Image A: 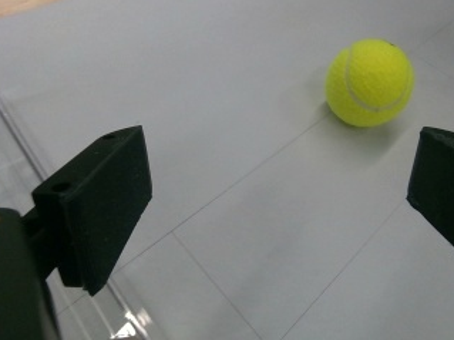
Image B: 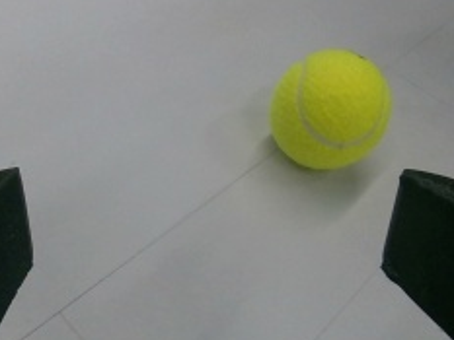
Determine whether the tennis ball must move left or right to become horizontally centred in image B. left
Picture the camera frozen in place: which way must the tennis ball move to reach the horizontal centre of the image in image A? left
